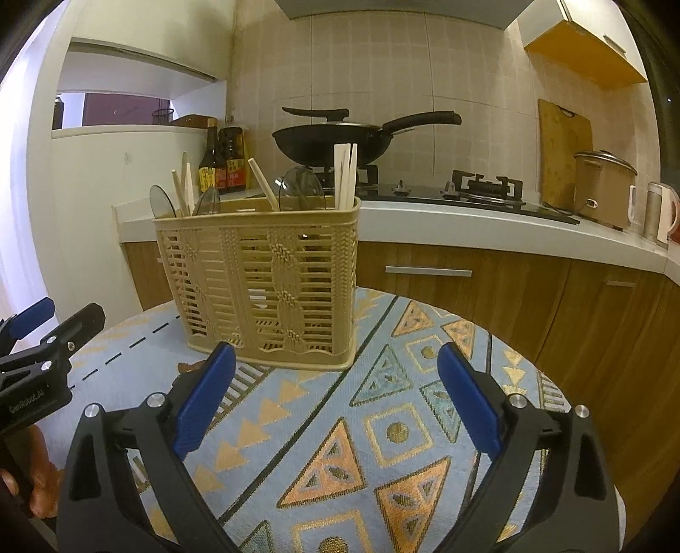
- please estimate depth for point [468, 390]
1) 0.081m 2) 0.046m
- 1
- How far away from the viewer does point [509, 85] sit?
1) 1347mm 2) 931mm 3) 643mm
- 3
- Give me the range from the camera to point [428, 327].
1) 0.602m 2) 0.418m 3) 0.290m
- 3
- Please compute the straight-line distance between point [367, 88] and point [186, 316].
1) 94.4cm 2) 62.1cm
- 1
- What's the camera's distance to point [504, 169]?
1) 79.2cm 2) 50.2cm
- 1
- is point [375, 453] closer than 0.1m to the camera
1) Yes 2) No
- 2
